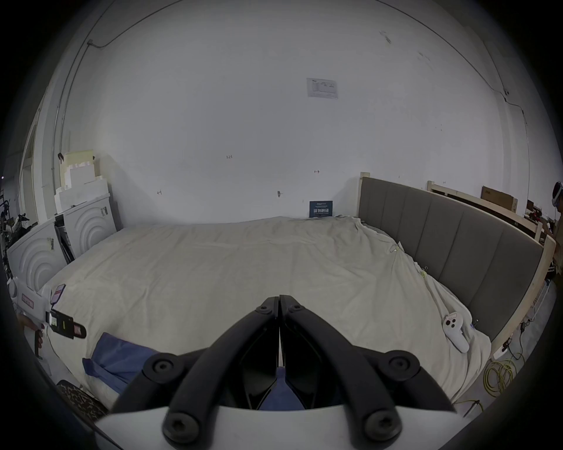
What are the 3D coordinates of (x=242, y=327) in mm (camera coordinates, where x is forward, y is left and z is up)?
(69, 19, -49)

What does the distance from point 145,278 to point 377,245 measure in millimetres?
1014

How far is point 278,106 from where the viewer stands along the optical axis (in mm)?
946

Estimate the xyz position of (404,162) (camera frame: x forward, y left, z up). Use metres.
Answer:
(1.090, -1.031, 0.530)

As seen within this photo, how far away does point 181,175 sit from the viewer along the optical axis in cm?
106.9

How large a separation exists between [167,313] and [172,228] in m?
0.844

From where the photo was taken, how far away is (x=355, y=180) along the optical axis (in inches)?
45.07

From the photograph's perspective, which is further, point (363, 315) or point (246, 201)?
point (246, 201)

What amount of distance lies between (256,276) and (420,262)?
64.2 cm

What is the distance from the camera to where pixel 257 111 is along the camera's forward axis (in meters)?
0.953

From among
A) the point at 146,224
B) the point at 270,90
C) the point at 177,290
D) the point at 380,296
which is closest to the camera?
the point at 380,296

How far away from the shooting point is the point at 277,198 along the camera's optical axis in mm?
1172

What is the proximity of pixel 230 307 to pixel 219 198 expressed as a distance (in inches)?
34.97

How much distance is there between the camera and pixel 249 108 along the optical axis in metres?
0.941

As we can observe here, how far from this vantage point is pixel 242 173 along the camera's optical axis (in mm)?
1098

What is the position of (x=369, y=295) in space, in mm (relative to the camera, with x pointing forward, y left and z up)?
(435, -266, -213)

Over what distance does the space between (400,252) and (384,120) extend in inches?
41.86

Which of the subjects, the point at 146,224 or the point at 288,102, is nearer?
the point at 288,102

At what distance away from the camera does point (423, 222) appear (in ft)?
1.618

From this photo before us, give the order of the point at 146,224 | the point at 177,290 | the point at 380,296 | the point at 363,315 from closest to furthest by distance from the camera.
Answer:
the point at 363,315
the point at 380,296
the point at 177,290
the point at 146,224

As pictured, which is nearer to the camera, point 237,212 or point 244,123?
point 244,123

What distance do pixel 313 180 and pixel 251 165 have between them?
0.446 m

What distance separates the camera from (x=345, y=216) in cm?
114.4
